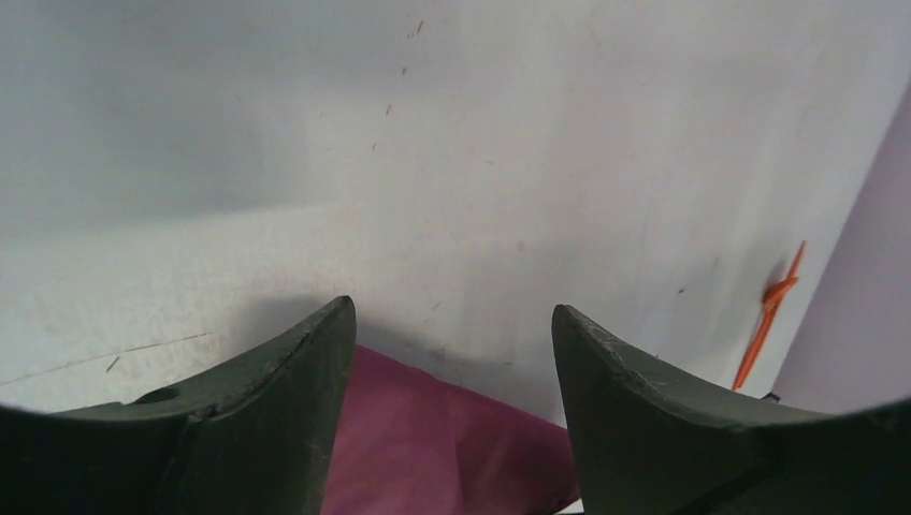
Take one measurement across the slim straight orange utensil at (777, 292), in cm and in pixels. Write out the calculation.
True size ≈ 16.0 cm
Opposite edges: (740, 365), (805, 240)
Apparent size = sqrt((805 - 740)^2 + (365 - 240)^2) = 141 px
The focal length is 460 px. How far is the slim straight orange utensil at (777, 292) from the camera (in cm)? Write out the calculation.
Distance = focal length * true size / apparent size = 460 * 16.0 / 141 = 52.2 cm
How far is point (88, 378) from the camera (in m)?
0.149
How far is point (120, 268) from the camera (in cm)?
14.3
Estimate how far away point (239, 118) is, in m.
0.146
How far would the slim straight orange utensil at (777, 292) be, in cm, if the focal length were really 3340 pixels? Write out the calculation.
Distance = focal length * true size / apparent size = 3340 * 16.0 / 141 = 379.0 cm
